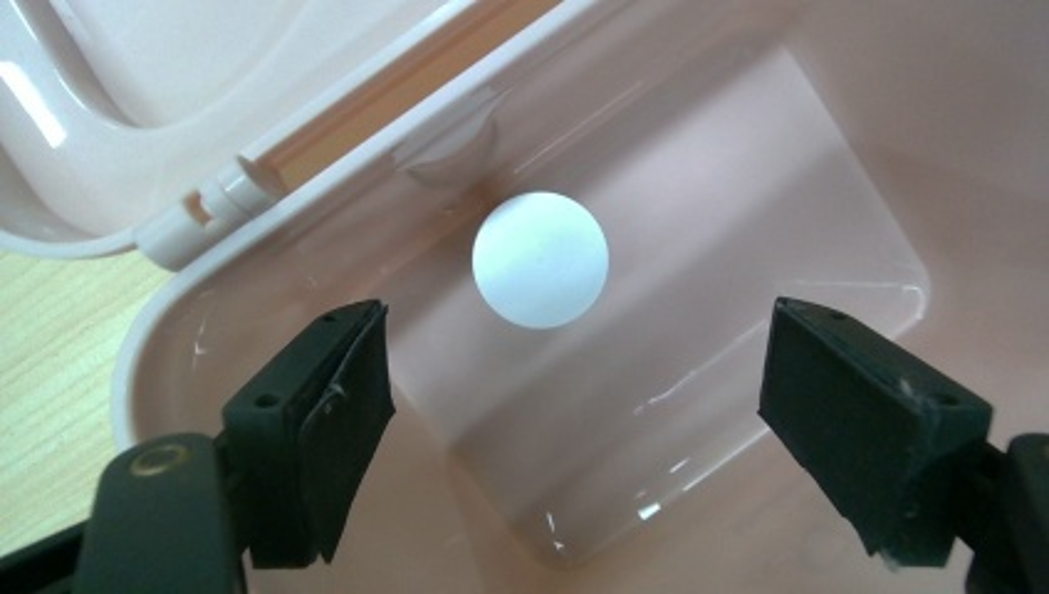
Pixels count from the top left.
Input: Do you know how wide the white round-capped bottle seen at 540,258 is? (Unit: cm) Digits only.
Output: 4.0
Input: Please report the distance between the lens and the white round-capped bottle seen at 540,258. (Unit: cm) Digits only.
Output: 15.6
